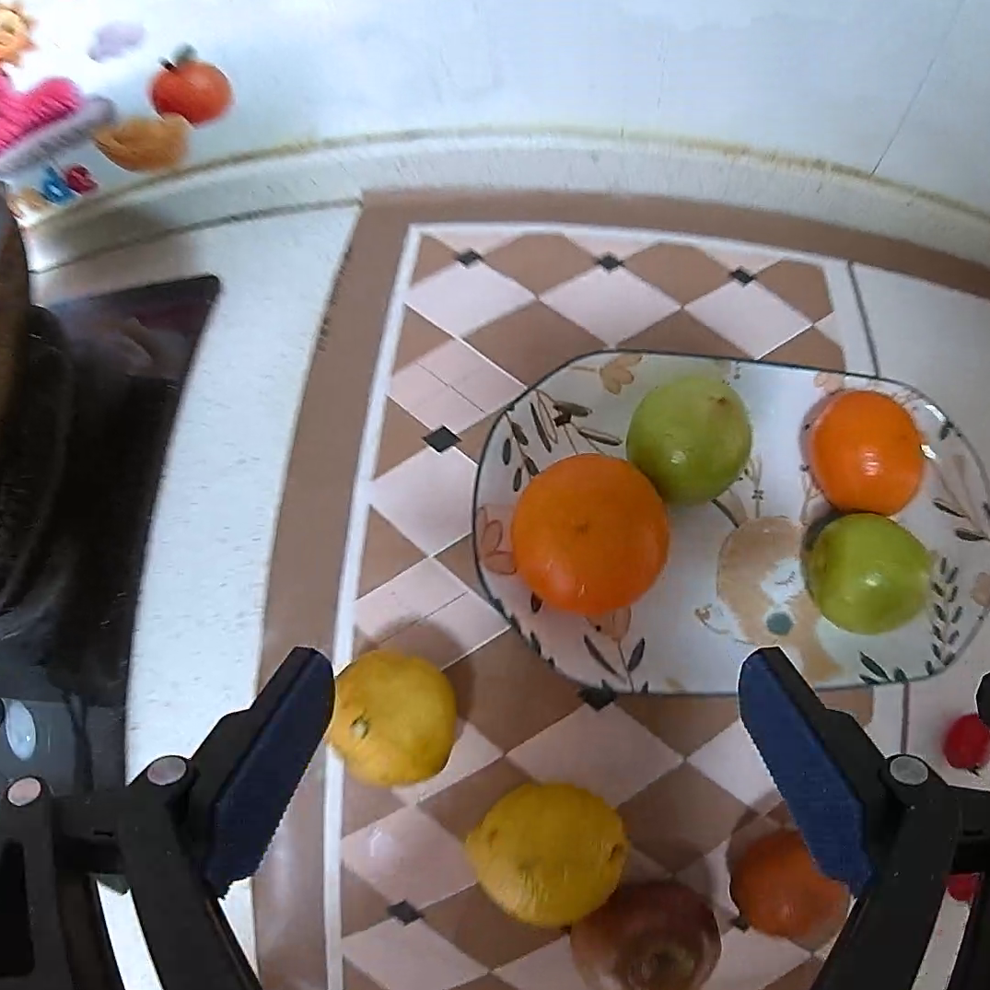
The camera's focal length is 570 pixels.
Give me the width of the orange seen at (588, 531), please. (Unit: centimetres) 6.1 cm
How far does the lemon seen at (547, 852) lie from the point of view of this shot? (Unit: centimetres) 17.5 cm
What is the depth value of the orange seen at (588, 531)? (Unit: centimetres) 20.6 cm
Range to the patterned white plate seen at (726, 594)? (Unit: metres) 0.249 m
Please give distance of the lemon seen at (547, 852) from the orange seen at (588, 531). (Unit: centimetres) 12.1 cm
